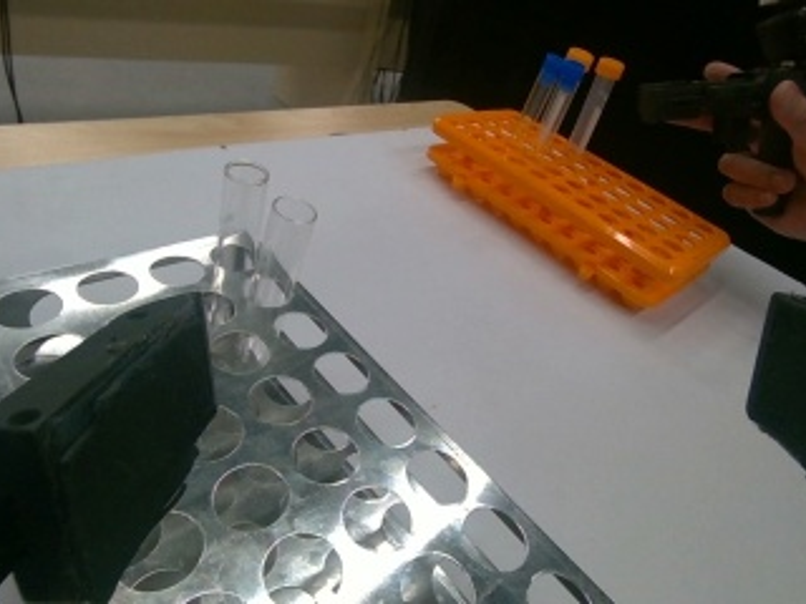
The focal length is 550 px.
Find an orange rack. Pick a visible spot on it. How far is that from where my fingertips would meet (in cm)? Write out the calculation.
Where the fingertips would meet: pixel (471, 311), depth: about 11.2 cm
Orange rack: pixel (635, 245), depth: about 37.9 cm
Forward = object depth - fingertip depth = 37.9 - 11.2 = 26.7 cm
Right of the fingertips: about 13.8 cm
Down from the fingertips: about -4.2 cm
Straight-line distance = sqrt(forward^2 + right^2 + down^2) = sqrt(26.7^2 + 13.8^2 + (-4.2)^2) = 30.3 cm
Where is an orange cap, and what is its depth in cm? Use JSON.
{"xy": [610, 66], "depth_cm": 44.3}
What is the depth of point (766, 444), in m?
0.33
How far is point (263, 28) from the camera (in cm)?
155.8
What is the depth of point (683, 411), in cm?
32.9
